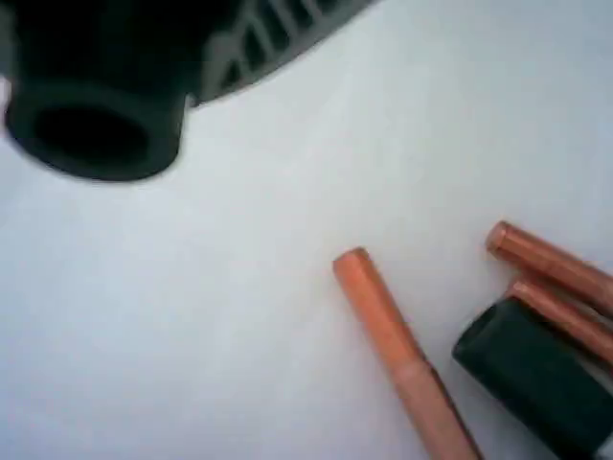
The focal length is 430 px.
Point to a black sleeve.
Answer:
(97, 126)

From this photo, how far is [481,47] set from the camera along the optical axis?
0.705 feet

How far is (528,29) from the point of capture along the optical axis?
21.3cm

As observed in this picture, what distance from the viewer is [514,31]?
8.40 inches

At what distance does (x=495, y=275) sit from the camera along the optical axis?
0.232 metres
